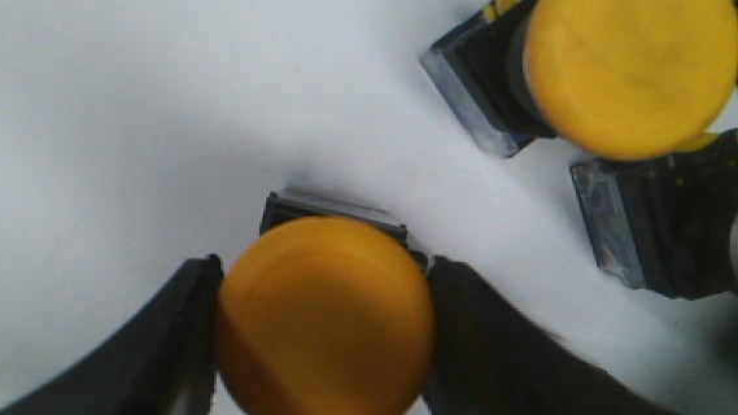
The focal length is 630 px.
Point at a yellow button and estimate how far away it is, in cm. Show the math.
Pixel: (327, 319)
Endpoints: (217, 332), (433, 332)
Size in pixels = 433 - 217 = 216 px
Physical size ≈ 3.8 cm
Distance = focal length * physical size / size in pixels = 630 * 3.8 / 216 = 11.1 cm
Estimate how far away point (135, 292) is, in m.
0.18
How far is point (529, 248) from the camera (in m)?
0.19
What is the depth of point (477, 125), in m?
0.17
